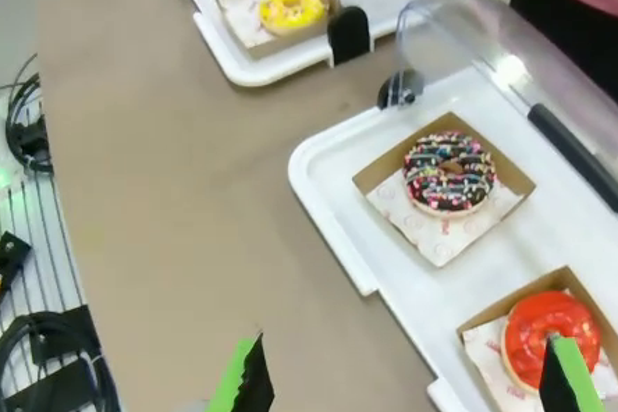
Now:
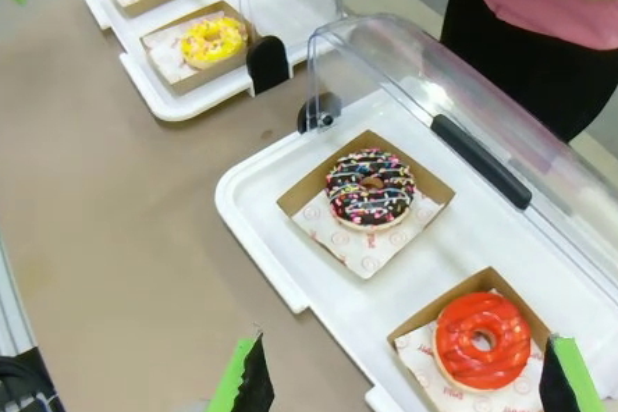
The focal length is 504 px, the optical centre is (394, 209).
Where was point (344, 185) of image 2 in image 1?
[423, 167]
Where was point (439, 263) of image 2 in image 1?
[513, 258]
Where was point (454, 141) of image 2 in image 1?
[551, 133]
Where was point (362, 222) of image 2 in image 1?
[439, 207]
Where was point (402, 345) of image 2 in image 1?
[470, 339]
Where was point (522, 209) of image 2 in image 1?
[617, 211]
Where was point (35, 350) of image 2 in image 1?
[84, 308]
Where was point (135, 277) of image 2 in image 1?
[197, 244]
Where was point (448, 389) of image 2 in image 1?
[512, 388]
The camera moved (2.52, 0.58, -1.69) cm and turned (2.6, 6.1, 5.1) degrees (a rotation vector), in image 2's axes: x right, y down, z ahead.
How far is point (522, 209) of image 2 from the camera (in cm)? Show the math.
In image 1: (617, 211)
Lens distortion: too large to triangulate
Estimated depth ≈ 33.4 cm
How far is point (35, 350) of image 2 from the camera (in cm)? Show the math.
In image 1: (84, 308)
Lens distortion: too large to triangulate
Estimated depth ≈ 54.5 cm
